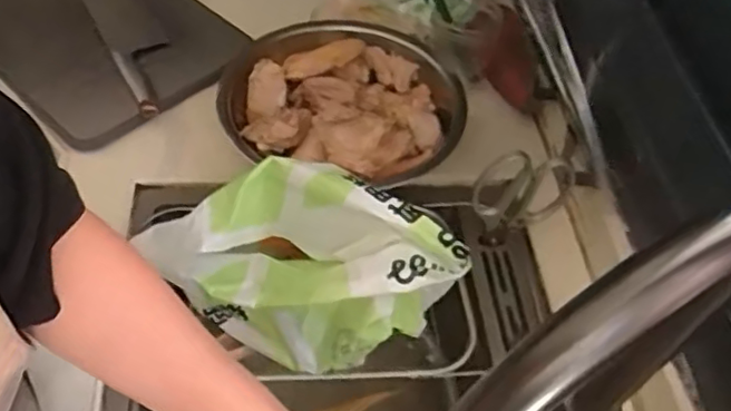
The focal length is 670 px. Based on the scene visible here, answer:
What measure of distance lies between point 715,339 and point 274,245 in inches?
15.56

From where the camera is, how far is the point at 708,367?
57.1 cm

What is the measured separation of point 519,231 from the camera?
751 mm

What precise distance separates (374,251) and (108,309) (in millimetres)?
263

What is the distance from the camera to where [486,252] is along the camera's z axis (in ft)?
2.545

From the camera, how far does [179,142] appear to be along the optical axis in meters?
0.788

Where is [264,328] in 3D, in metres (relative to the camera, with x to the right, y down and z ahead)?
(-0.100, 0.119, 0.644)

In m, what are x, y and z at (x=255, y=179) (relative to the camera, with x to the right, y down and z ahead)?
(-0.107, -0.025, 0.631)

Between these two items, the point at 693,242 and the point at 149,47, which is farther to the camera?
the point at 149,47

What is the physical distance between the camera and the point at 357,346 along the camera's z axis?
614mm

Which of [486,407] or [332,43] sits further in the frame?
[332,43]

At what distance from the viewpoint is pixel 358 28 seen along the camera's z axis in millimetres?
848

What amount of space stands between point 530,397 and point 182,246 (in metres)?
0.414

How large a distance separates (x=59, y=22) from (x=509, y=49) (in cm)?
62.4

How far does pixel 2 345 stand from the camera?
0.327m

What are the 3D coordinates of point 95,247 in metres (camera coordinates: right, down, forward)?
(-0.173, 0.027, 0.408)

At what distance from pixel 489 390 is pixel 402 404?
1.766 feet

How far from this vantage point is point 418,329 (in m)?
0.652

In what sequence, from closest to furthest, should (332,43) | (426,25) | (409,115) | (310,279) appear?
1. (310,279)
2. (409,115)
3. (332,43)
4. (426,25)

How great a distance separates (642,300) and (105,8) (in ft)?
2.807

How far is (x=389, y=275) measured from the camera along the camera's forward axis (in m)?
0.573

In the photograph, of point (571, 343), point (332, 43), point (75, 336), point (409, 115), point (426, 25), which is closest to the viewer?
point (571, 343)

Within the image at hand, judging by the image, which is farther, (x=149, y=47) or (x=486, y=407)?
(x=149, y=47)
